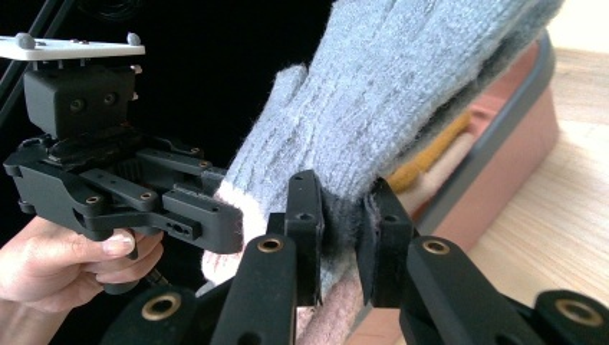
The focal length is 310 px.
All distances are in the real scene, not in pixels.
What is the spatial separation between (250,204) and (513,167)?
0.538ft

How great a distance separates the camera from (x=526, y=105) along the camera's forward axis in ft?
0.52

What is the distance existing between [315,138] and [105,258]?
0.415ft

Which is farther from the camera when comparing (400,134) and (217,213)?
(217,213)

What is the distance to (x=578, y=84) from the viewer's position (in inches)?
8.76

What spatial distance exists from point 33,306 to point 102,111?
5.02 inches

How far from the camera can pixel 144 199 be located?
0.464 feet

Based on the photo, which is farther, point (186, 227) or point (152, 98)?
point (152, 98)

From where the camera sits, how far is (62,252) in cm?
16.0

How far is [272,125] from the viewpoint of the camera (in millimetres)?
145

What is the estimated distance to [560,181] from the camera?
0.20 meters

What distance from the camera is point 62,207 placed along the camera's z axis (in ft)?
0.47

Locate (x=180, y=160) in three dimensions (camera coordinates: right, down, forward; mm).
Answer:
(-72, -7, 181)

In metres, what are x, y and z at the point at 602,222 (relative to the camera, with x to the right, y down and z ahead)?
(0.175, 0.029, 0.182)

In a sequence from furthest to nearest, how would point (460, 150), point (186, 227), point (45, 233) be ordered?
point (460, 150)
point (45, 233)
point (186, 227)

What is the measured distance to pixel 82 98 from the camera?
0.17m

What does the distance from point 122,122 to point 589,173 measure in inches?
11.73

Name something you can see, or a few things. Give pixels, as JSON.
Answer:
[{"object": "grey knit", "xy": [374, 108]}]
